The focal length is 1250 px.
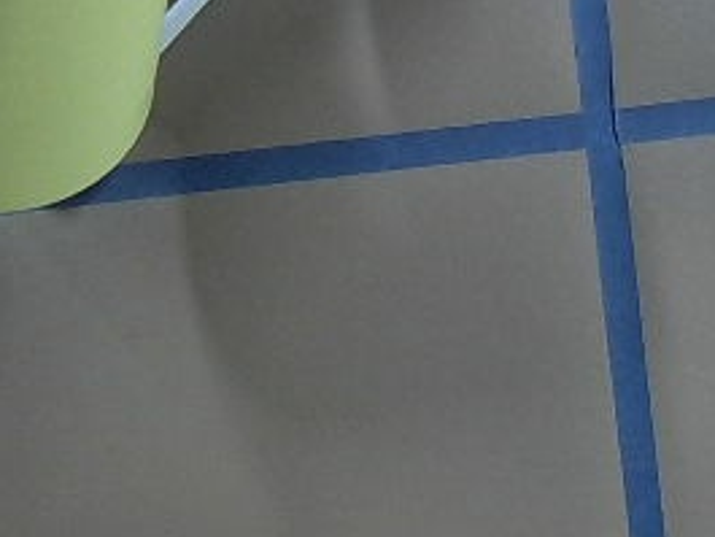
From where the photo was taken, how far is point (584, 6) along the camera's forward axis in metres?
0.345

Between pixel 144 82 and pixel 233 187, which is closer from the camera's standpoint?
pixel 144 82

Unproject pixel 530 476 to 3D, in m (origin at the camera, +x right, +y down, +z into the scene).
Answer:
(0.047, 0.057, 0.338)

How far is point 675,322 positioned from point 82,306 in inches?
6.34

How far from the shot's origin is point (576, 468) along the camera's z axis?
337 millimetres

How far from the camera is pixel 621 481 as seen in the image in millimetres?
336

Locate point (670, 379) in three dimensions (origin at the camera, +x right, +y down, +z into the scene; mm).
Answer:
(86, 30, 337)

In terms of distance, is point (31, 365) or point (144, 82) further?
point (31, 365)

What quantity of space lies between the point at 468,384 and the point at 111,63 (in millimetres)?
146

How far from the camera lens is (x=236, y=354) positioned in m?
0.344

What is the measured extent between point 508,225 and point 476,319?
0.027 meters

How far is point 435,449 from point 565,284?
0.057 metres

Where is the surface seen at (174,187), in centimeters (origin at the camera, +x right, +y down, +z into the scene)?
(-4.9, -2.1, 34.8)

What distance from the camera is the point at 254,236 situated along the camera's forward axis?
0.346m

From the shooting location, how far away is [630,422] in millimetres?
337

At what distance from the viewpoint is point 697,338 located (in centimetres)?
33.7

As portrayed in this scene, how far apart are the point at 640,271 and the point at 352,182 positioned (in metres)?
0.082

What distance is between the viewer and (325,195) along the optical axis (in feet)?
1.133

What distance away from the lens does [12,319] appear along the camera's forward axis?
348mm

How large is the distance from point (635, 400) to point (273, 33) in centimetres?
13.9

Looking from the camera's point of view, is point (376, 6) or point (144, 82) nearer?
point (144, 82)
